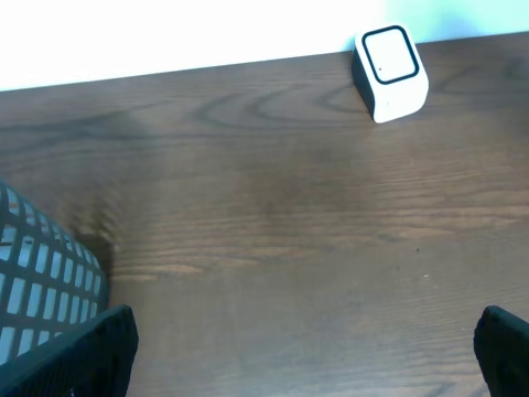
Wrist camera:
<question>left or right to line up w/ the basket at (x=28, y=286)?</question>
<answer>Left for the basket.</answer>
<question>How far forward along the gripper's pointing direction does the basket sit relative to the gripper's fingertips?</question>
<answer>Close to 6.1 inches.</answer>
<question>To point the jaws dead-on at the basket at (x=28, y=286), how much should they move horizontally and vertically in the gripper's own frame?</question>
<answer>Move the gripper 8.8 inches to the left and 4.7 inches down.</answer>
